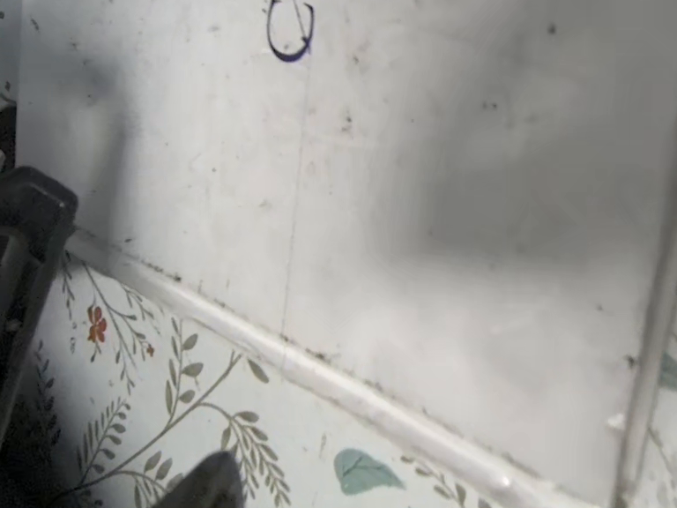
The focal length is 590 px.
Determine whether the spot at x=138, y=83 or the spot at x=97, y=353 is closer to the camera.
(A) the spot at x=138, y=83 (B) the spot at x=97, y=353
A

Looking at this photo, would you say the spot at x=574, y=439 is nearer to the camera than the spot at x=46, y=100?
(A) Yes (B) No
A

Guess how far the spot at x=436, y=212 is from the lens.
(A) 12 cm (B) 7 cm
A

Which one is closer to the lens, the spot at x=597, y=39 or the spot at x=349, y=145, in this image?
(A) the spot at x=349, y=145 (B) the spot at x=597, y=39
B

